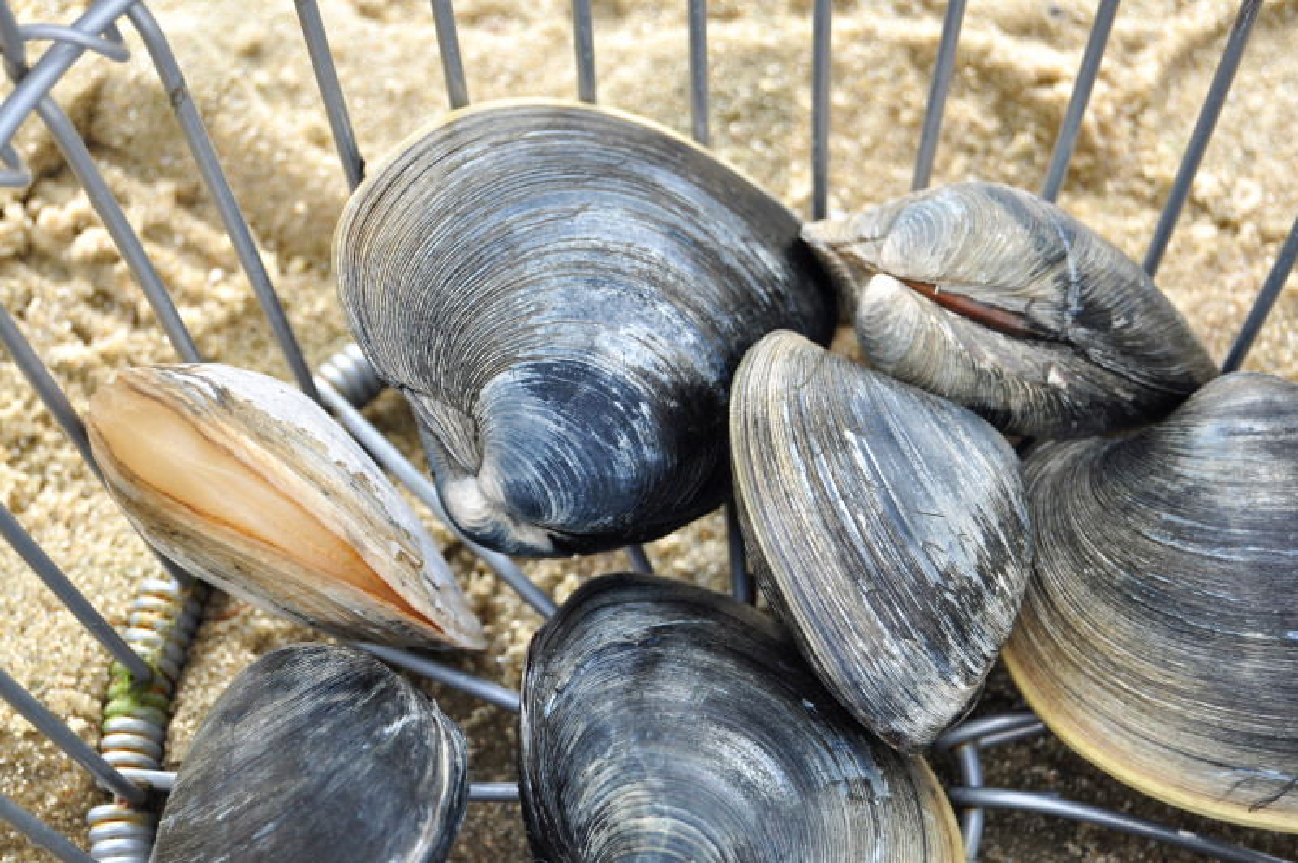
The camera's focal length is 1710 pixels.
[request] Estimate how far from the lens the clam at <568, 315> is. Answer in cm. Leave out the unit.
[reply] 30.2
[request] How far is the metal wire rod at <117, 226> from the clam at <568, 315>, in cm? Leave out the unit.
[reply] 7.7
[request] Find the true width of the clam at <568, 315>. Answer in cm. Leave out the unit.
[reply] 8.6
